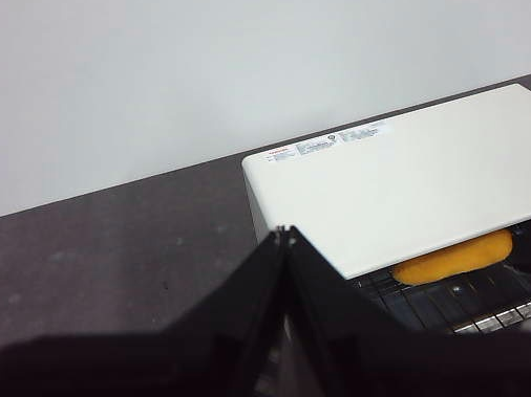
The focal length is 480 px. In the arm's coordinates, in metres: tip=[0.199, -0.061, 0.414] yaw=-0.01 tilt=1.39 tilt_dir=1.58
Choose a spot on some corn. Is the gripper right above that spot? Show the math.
Corn: pixel (455, 259)
Where the gripper would land: below the picture
Offset right in the picture ≈ 0.120 m
Offset up in the picture ≈ 0.209 m
Picture right, in the arm's axes = (cos(yaw), sin(yaw)) = (cos(-0.01), sin(-0.01)) = (1.000, -0.010)
Picture up, in the arm's axes = (-sin(yaw), cos(yaw)) = (0.010, 1.000)
Move = offset right * picture right + offset up * picture up = 0.120 * (1.000, -0.010) + 0.209 * (0.010, 1.000) = (0.122, 0.208) m
Goal = tip + move = (0.199, -0.061) + (0.122, 0.208) = (0.321, 0.147) m
Length of the move = sqrt(0.122^2 + 0.208^2) = 0.241 m
Lined up (within 0.02 m)? 0.241 >= 0.02, so no
